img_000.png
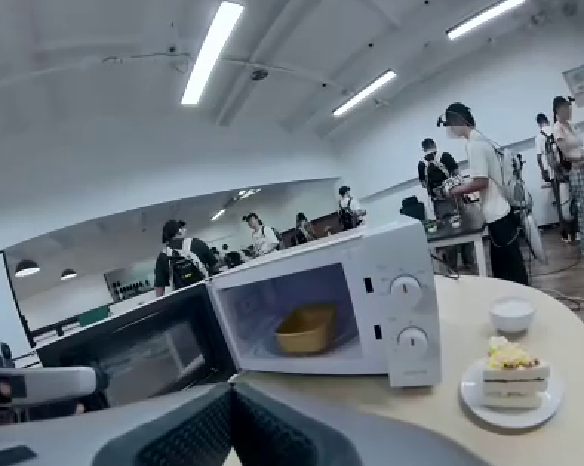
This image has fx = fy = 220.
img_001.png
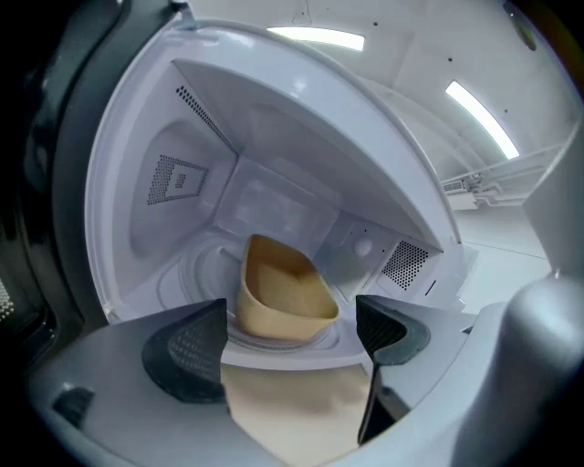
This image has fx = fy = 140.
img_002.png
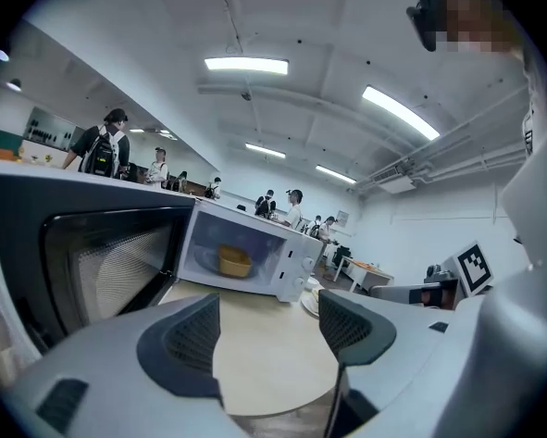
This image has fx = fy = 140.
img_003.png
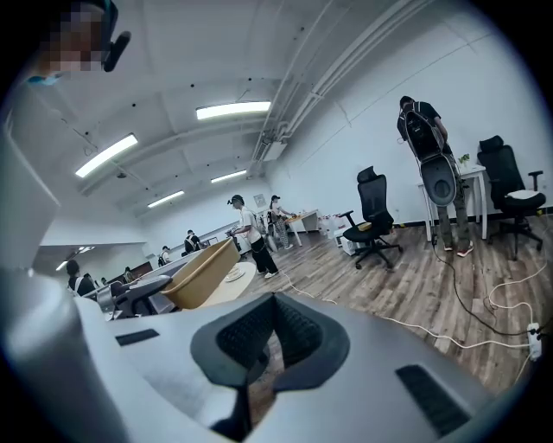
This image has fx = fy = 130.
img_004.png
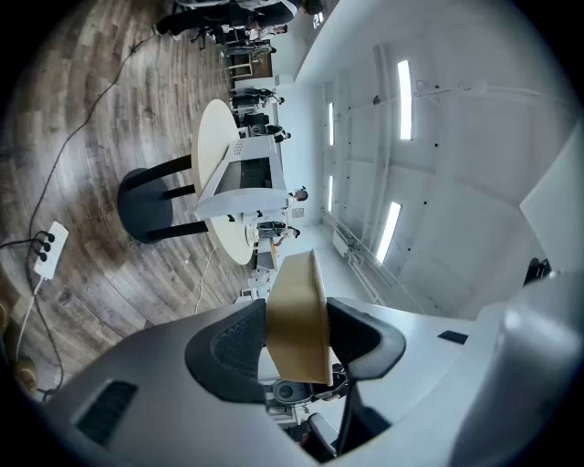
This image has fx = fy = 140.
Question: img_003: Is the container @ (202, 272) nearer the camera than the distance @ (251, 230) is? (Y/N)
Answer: Y

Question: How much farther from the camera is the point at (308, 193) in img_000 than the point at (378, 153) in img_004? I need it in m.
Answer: 3.41 m

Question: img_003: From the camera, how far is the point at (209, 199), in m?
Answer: 4.71 m

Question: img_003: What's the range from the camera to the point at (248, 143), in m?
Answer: 3.54 m

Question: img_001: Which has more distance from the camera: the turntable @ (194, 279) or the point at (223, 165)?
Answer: the point at (223, 165)

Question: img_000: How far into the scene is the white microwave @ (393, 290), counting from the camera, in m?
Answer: 0.28 m

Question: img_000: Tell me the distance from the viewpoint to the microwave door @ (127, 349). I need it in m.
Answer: 0.28 m

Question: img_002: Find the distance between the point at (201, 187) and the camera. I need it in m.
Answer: 4.58 m

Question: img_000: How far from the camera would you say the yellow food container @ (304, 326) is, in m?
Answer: 0.53 m

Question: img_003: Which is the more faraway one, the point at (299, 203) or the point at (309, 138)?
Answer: the point at (299, 203)

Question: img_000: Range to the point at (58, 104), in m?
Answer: 1.67 m

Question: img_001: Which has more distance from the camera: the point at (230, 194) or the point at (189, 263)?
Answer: the point at (230, 194)

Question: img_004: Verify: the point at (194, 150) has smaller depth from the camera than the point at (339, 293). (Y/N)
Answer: Y

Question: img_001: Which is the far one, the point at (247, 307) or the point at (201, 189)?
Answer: the point at (201, 189)

